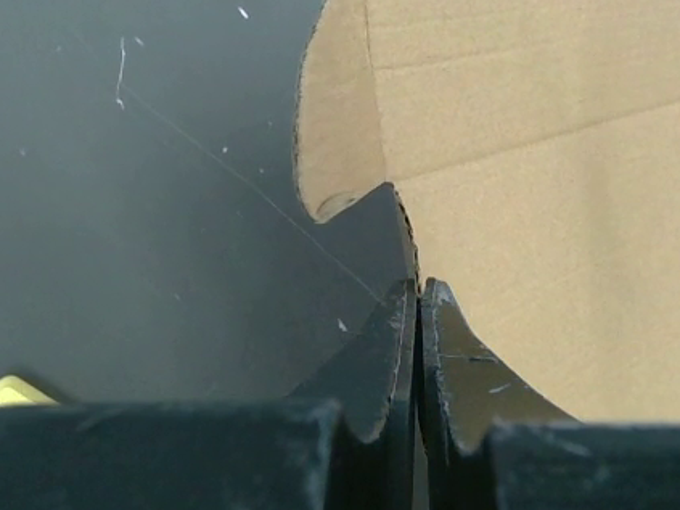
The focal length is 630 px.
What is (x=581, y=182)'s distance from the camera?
21.4 centimetres

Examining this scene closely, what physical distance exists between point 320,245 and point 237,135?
71 mm

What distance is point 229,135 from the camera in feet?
1.08

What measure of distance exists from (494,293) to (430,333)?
0.09 meters

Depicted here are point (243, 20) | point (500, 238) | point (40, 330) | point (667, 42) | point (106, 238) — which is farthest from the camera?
point (243, 20)

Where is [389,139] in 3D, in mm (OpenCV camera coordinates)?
(14, -31, 168)

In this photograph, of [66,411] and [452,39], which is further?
[452,39]

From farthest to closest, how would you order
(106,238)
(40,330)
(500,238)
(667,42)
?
(106,238) > (40,330) > (667,42) > (500,238)

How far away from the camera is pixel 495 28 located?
180 mm

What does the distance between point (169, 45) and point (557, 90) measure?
21.8 centimetres

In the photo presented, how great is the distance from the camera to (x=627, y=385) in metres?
0.24

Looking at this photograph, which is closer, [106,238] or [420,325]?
[420,325]

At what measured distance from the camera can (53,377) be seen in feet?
0.88

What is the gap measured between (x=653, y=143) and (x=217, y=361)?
0.21 metres

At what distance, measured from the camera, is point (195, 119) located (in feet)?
1.07

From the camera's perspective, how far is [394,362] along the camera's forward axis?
0.311 feet

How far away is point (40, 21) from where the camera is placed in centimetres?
31.7

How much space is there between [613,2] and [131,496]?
0.23m

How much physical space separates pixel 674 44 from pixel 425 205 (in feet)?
0.45

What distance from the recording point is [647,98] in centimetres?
22.7

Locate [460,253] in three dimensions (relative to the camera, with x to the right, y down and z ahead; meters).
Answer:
(0.036, -0.001, 0.186)

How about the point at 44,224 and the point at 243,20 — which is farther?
the point at 243,20

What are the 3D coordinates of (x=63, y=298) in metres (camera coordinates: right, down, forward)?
(-0.115, 0.018, 0.278)
